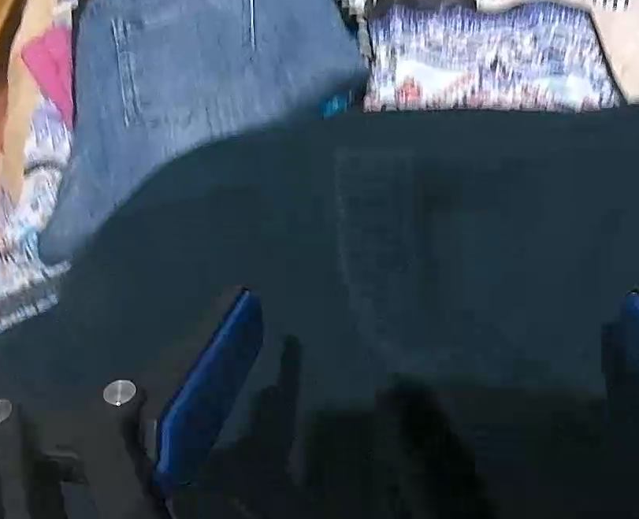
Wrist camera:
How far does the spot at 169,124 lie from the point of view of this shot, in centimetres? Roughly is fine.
28 cm
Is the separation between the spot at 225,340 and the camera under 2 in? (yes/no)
no
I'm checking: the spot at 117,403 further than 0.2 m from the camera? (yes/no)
no
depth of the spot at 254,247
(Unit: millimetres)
183 mm
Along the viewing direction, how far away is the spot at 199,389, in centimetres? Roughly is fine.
9 cm
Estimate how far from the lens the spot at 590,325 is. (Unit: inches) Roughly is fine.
6 in
